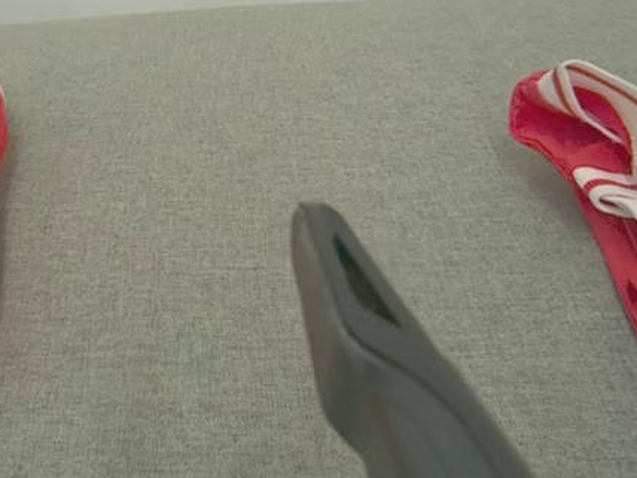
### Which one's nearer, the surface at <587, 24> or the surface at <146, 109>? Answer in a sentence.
The surface at <146, 109> is closer.

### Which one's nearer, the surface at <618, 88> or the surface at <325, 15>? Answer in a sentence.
The surface at <618, 88> is closer.

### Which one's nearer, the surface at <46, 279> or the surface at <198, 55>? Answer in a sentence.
The surface at <46, 279> is closer.

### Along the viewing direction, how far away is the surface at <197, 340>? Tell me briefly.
24.1 centimeters, roughly.

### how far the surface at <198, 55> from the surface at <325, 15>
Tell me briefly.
Around 9.2 centimeters.

